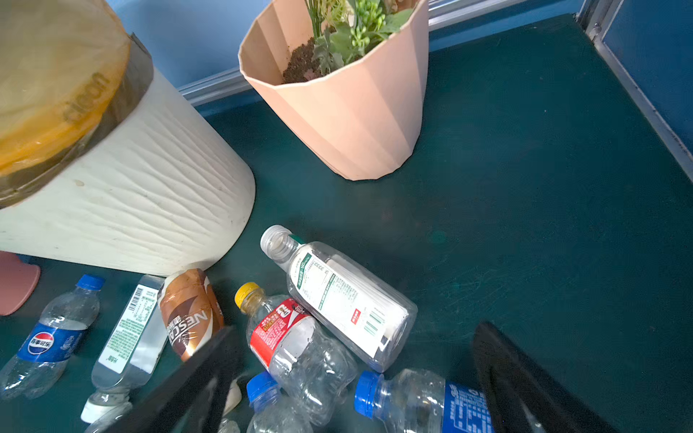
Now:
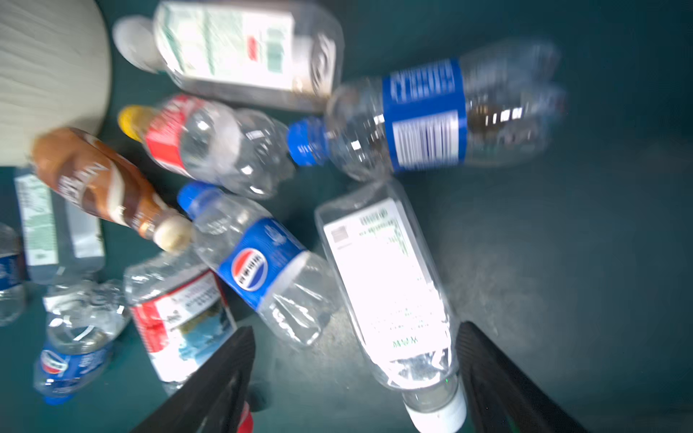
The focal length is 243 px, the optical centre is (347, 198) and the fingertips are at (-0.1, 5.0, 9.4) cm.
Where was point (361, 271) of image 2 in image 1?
out of view
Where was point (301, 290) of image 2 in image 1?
out of view
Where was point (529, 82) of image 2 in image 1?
out of view
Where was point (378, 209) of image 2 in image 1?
out of view
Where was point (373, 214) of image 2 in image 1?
out of view
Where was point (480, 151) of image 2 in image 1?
out of view
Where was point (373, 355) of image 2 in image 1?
out of view
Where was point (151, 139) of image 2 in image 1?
[256, 333]
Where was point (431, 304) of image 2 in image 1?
out of view
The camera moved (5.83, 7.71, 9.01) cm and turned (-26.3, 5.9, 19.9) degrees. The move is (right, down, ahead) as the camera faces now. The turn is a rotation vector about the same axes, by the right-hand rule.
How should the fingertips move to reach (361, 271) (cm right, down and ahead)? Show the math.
Same point in image 1: out of view, so can't triangulate
Depth ≈ 14.7 cm
Right of the camera ≈ 0.8 cm
Down from the camera ≈ 4.1 cm
Offset = (right, down, depth) - fingertips = (0.8, 4.1, 14.7) - (-0.1, 5.0, 9.4) = (0.9, -0.9, 5.3) cm
Would the fingertips close on that exact spot? no
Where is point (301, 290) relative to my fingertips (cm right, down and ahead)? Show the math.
Same point in image 1: out of view, so can't triangulate
Depth ≈ 16.6 cm
Right of the camera ≈ -3.1 cm
Down from the camera ≈ 5.9 cm
Offset = (right, down, depth) - fingertips = (-3.1, 5.9, 16.6) - (-0.1, 5.0, 9.4) = (-3.0, 0.9, 7.2) cm
Would the fingertips close on that exact spot? no
